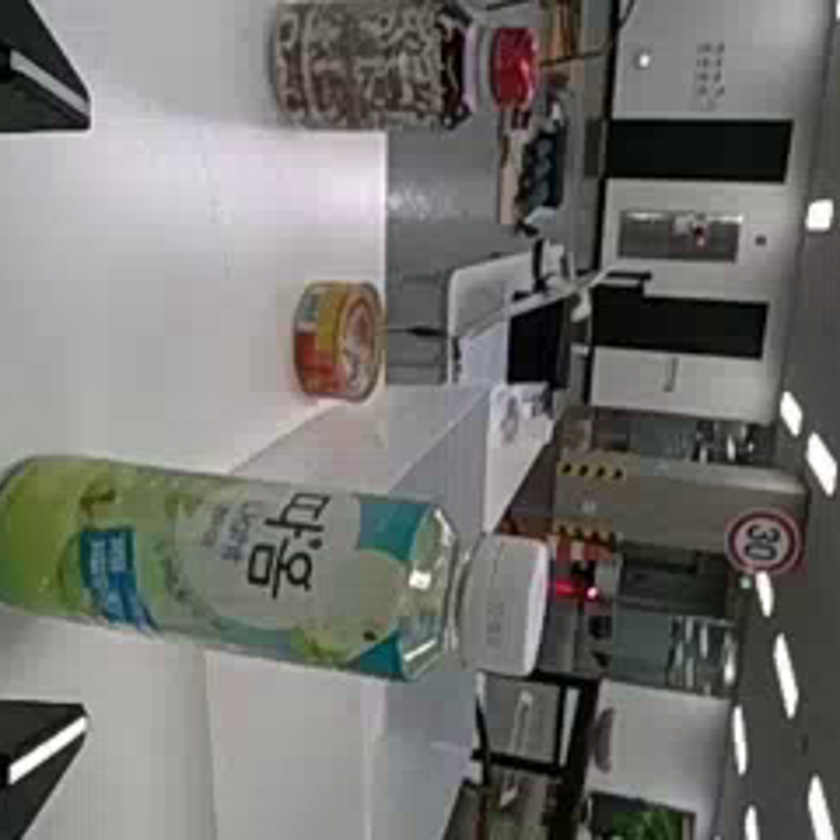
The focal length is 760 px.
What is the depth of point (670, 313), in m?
9.17
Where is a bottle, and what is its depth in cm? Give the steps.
Pixel: (302, 575)
Edges: (248, 651), (277, 485)
Size in pixels = sqrt((277 - 248)^2 + (651 - 485)^2) = 169 px
True size: about 5.0 cm
Depth = focal length * true size / size in pixels = 760 * 5.0 / 169 = 22.5 cm
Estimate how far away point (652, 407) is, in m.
9.55
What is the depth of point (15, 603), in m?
0.25
